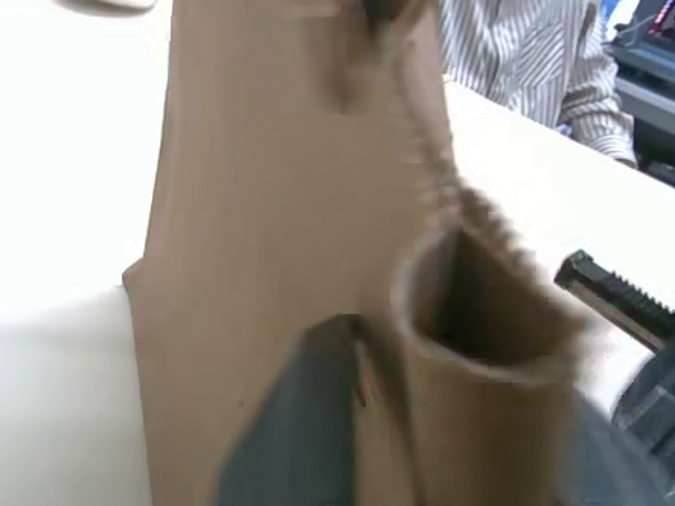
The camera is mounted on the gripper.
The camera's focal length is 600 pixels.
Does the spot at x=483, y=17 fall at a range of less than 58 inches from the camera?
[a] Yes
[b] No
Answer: a
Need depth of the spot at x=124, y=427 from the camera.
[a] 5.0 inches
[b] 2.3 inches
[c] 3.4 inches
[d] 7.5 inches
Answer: d
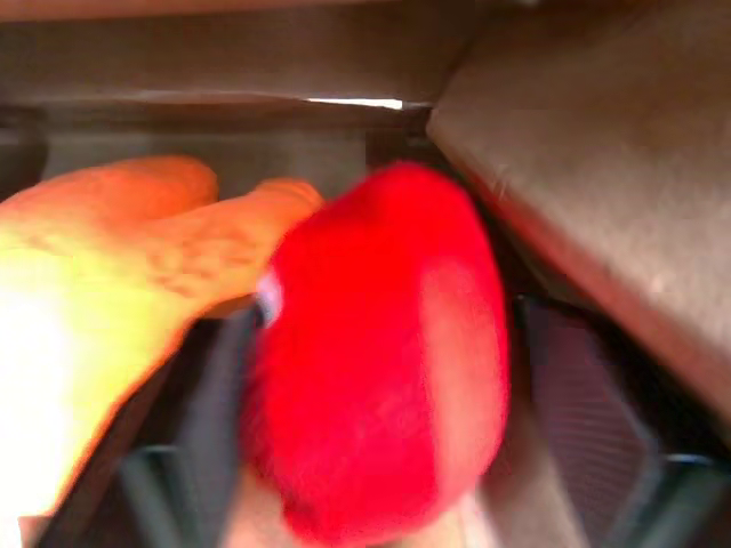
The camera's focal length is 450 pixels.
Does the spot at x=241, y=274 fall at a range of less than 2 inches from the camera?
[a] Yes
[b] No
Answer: b
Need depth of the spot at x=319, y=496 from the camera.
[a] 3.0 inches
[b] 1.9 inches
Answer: a
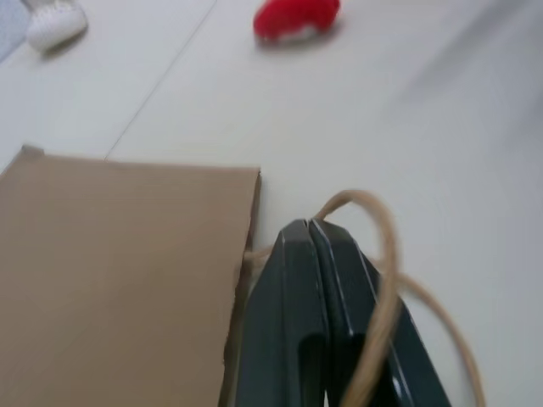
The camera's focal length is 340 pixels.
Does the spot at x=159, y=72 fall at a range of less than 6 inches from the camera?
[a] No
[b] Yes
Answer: a
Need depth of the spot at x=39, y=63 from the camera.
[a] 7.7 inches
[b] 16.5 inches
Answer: b
